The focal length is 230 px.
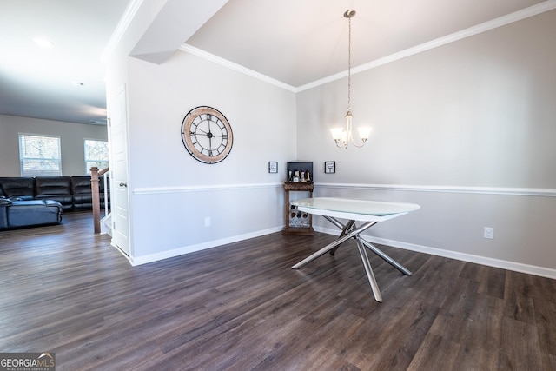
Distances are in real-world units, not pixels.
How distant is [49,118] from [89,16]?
6.30 m

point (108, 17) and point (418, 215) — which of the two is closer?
point (108, 17)

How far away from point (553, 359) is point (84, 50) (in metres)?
5.06

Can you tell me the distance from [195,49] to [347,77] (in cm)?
220

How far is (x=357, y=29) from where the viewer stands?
2527mm

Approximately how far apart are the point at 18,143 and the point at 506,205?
10242 millimetres

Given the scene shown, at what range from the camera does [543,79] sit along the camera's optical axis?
7.38 feet

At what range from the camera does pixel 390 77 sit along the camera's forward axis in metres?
3.17

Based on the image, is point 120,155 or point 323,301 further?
point 120,155

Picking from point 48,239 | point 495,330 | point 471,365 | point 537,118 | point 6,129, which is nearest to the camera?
point 471,365

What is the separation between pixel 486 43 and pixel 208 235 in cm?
392

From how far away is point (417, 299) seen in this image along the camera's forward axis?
1885 mm

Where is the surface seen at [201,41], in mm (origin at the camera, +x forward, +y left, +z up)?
(2752, 904, 1695)

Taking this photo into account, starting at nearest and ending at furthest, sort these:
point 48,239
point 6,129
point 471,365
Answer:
1. point 471,365
2. point 48,239
3. point 6,129

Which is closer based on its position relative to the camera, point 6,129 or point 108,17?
point 108,17

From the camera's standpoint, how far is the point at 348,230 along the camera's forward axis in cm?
264

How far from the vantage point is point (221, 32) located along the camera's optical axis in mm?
2572

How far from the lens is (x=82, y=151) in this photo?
7328 millimetres

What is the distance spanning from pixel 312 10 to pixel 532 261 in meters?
3.27

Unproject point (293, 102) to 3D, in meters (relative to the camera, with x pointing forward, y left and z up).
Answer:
(4.29, -0.28, 1.53)

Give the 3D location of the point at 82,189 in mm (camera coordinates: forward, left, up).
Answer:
(6508, 5446, -121)

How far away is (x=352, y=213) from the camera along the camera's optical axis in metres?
1.84

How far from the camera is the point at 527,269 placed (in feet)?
7.68
